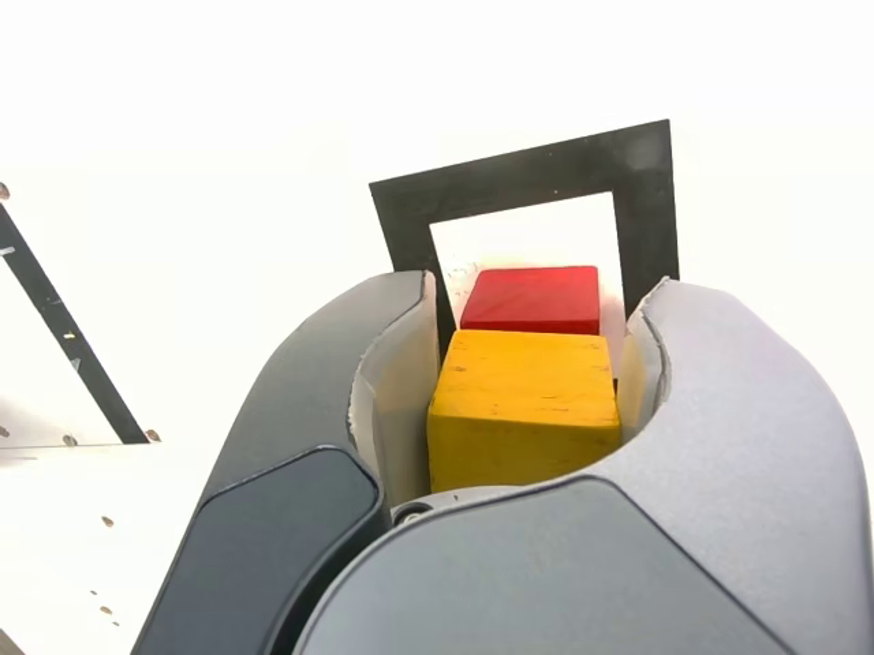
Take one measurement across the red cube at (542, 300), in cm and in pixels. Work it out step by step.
Actual size ≈ 3.9 cm
Endpoints: (469, 300), (598, 300)
Apparent size = 598 − 469 = 129 px
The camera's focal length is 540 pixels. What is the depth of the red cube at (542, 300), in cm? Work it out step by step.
Distance from the camera = focal length × actual size ÷ apparent size = 540 × 3.9 ÷ 129 = 16.3 cm
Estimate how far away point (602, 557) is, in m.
0.054
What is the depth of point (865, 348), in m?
0.170
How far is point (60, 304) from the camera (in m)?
0.256
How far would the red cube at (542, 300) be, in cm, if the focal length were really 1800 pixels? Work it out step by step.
Distance from the camera = focal length × actual size ÷ apparent size = 1800 × 3.9 ÷ 129 = 54.4 cm
